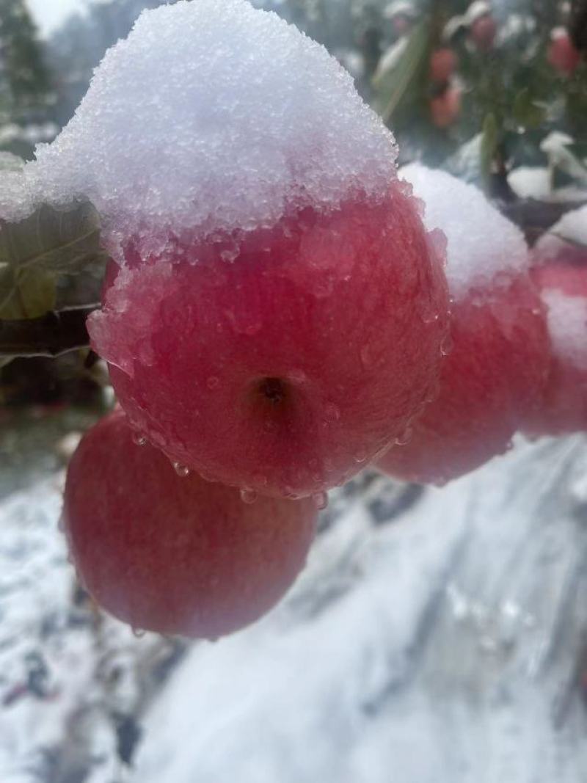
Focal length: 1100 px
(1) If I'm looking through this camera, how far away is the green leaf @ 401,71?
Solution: approximately 46.1 cm
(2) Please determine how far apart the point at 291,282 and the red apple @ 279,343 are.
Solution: approximately 1.5 cm
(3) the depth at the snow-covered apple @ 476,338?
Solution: approximately 35.0 cm
